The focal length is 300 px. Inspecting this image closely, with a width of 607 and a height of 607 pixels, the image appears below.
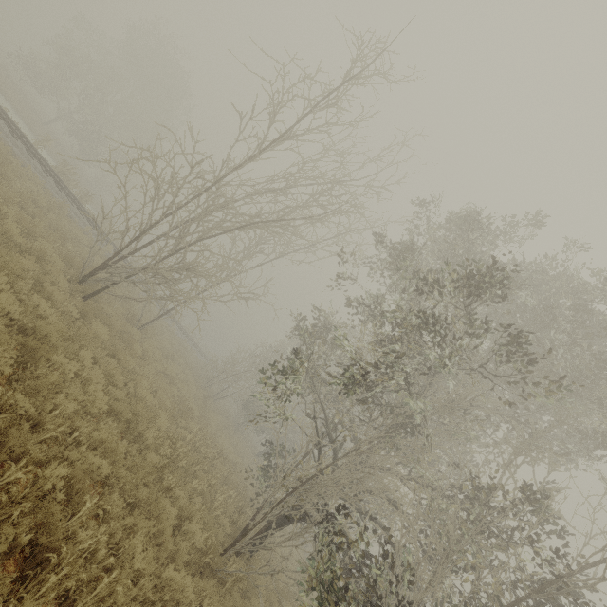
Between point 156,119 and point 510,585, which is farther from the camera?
point 156,119

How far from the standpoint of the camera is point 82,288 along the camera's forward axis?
1052cm

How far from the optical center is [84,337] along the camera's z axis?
26.7ft

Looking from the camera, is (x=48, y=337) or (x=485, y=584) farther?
(x=485, y=584)

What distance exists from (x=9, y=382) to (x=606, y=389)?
14.4 metres

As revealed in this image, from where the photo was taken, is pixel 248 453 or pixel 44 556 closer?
pixel 44 556

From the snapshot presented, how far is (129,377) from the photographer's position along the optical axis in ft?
34.2

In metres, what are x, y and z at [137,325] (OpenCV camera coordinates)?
(-8.63, 1.16, 15.83)

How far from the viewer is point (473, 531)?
7668mm

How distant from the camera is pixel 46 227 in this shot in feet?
41.2

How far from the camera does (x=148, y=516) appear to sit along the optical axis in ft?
18.2

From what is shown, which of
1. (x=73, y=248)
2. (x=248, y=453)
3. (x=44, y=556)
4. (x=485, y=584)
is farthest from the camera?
(x=248, y=453)

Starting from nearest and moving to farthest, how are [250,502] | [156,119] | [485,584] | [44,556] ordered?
[44,556] < [485,584] < [250,502] < [156,119]

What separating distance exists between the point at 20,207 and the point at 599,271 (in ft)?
65.5

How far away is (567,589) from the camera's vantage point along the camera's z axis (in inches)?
229

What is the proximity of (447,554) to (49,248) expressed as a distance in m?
14.5

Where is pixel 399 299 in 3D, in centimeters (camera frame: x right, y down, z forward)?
(261, -12, 822)

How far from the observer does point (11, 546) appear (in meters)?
3.48

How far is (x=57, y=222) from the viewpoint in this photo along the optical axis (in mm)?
12969

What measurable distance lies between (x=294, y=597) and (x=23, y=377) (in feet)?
42.7
